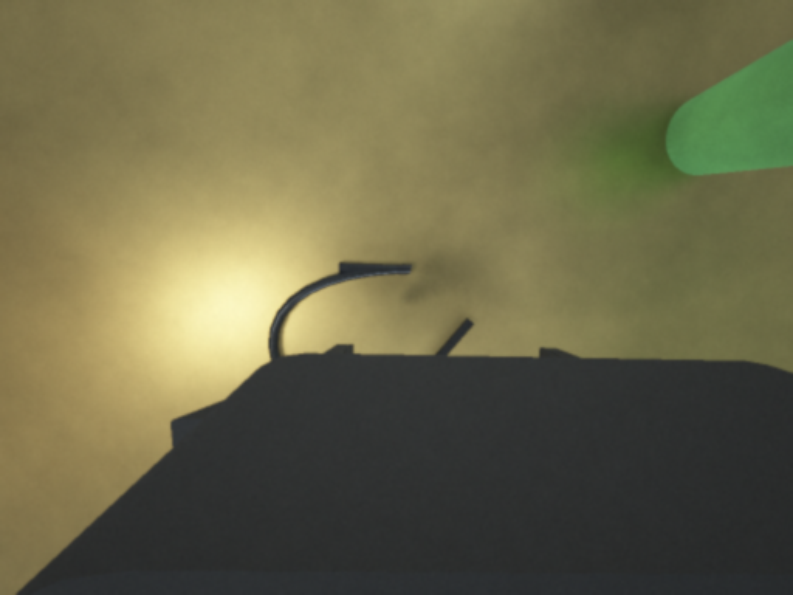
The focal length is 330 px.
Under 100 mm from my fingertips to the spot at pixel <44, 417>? No.
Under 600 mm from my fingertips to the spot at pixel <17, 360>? Yes.
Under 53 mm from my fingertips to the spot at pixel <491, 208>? No.
